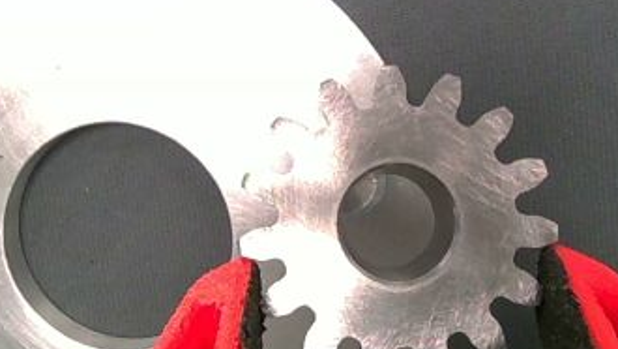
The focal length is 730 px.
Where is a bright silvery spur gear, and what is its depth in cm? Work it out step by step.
Pixel: (401, 295)
Edge pixels: (278, 216), (552, 241)
Apparent size = √((552 - 278)² + (241 - 216)²) = 275 px
True size ≈ 3.5 cm
Depth = focal length × true size / apparent size = 730 × 3.5 / 275 = 9.3 cm
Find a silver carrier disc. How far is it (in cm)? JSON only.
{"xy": [68, 23], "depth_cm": 15.0}
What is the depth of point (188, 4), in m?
0.149
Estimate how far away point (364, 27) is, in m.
0.155
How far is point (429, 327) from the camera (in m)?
0.091
